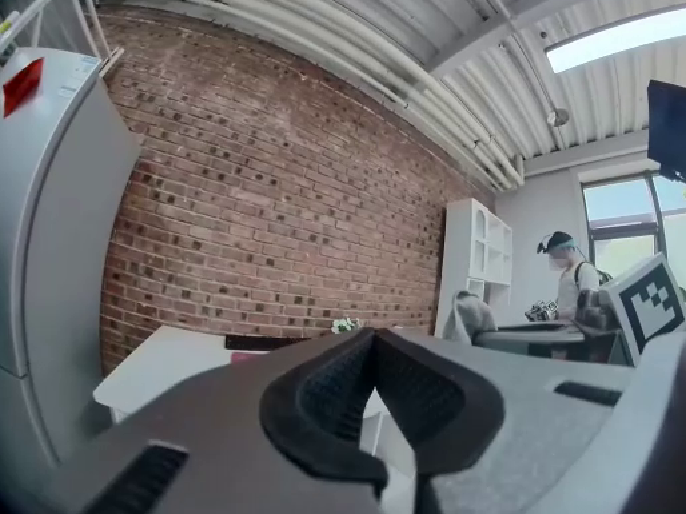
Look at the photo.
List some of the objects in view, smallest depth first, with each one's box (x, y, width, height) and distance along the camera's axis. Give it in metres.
potted plant: [331, 318, 33, 16]; 0.970 m
white bookshelf: [436, 199, 76, 137]; 1.596 m

